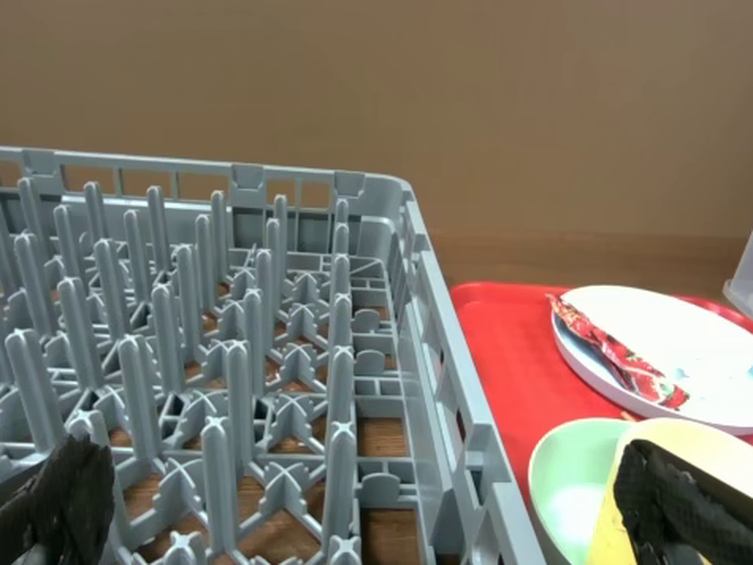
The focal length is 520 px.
Input: Of two statements, 'the green bowl located at 574,453 is left of the centre' and 'the green bowl located at 574,453 is right of the centre', which is false, the second or the first?
Output: the first
Input: Suppose you stand behind the camera facing the same way. Which shoulder, left or right, is the green bowl located at 574,453 closer to?
Output: right
Input: Moving the grey rack located at 113,300 away from the photo's centre by pushing: which side is the pusher on, left or right?
Output: right
Input: Moving sideways at a steady speed, the grey rack located at 113,300 would exit the picture slowest by heading which way, left or right?
Output: right
